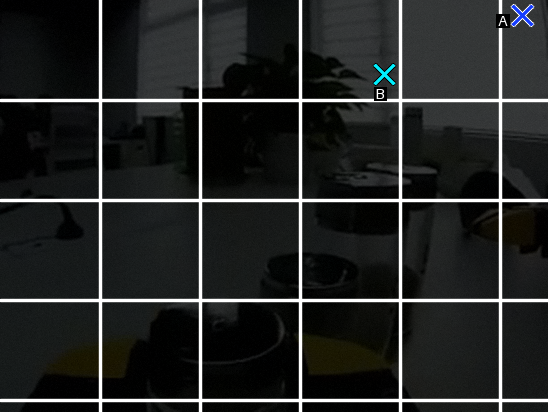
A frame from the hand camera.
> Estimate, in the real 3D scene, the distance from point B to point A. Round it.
Estimated: 4 feet.
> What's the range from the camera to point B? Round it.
That's 8 feet.
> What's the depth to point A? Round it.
Somewhere near 6 feet.
